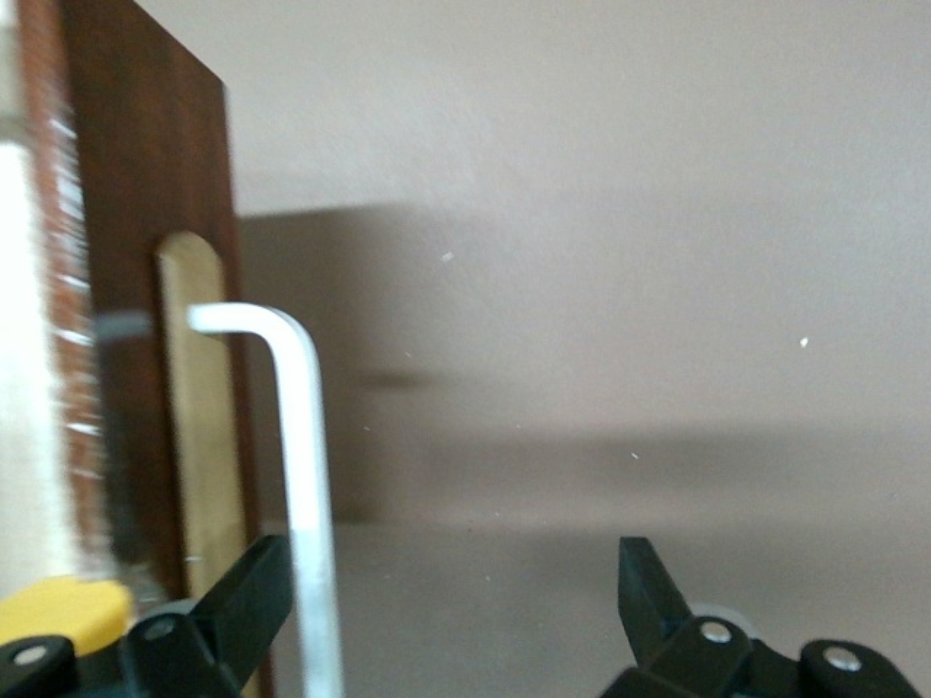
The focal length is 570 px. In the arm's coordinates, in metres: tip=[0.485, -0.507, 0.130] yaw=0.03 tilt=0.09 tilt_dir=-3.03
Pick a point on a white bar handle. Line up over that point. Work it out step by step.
White bar handle: pixel (288, 342)
Going straight down, the gripper lands at: (475, 446)
Offset right in the image: about -0.040 m
Offset up in the image: about 0.067 m
Image right, in the arm's axes = (cos(yaw), sin(yaw)) = (cos(0.03), sin(0.03)) = (1.000, 0.030)
Image up, in the arm's axes = (-sin(yaw), cos(yaw)) = (-0.030, 1.000)
Move = offset right * image right + offset up * image up = -0.040 * (1.000, 0.030) + 0.067 * (-0.030, 1.000) = (-0.042, 0.066) m
Target = tip + move = (0.485, -0.507) + (-0.042, 0.066) = (0.443, -0.441) m
Length of the move = sqrt((-0.042)^2 + 0.066^2) = 0.078 m
Lined up to begin with (within 0.02 m)? 0.078 >= 0.02, so no
